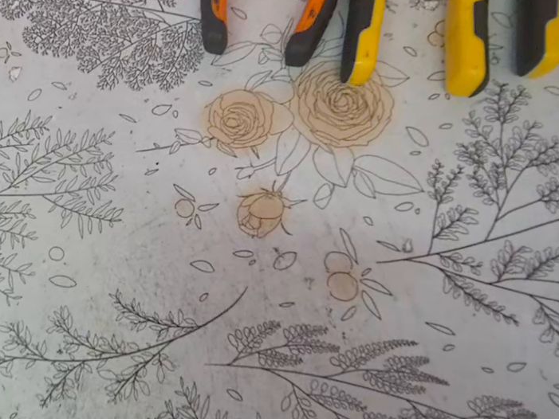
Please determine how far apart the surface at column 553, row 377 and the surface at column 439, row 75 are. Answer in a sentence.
My estimate is 11.1 cm.
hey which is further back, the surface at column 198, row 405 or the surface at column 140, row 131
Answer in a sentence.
That would be the surface at column 140, row 131.
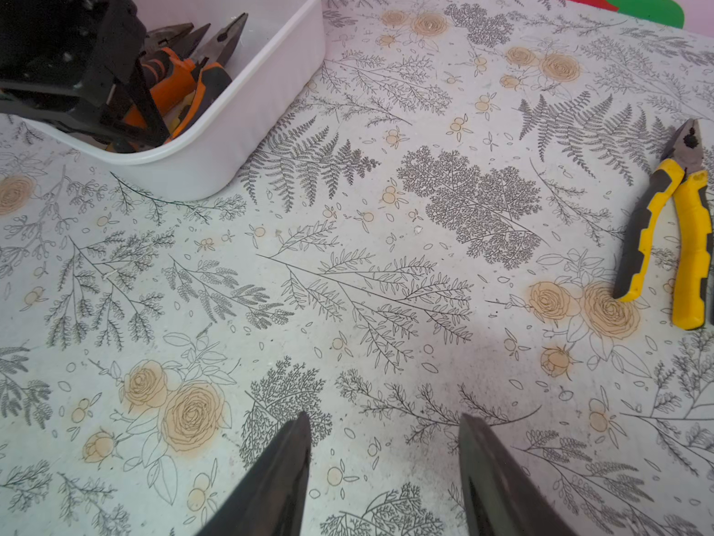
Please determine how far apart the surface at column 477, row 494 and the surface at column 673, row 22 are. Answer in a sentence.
My estimate is 51.0 cm.
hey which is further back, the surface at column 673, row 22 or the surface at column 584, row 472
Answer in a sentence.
That would be the surface at column 673, row 22.
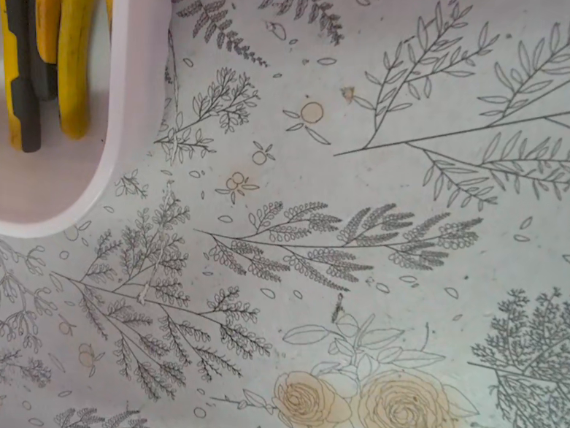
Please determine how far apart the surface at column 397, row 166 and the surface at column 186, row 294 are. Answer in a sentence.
My estimate is 10.9 cm.
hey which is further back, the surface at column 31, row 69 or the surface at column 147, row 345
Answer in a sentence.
That would be the surface at column 147, row 345.
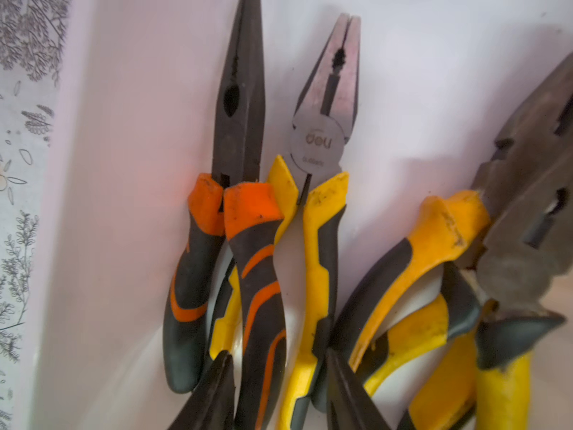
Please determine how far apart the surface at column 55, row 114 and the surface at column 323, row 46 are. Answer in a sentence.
My estimate is 13.5 cm.
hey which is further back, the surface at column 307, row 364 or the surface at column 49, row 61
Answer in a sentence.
That would be the surface at column 49, row 61.
